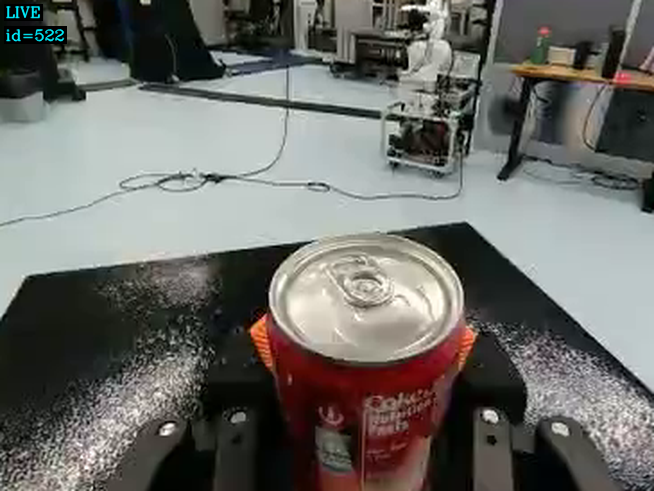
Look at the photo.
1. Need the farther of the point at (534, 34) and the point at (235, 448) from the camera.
point at (534, 34)
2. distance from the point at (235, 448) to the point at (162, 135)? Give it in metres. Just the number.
3.7
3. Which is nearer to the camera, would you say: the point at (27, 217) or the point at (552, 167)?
point at (27, 217)
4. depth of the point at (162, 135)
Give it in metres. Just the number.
3.5
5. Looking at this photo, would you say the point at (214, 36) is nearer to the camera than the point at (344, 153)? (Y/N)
N
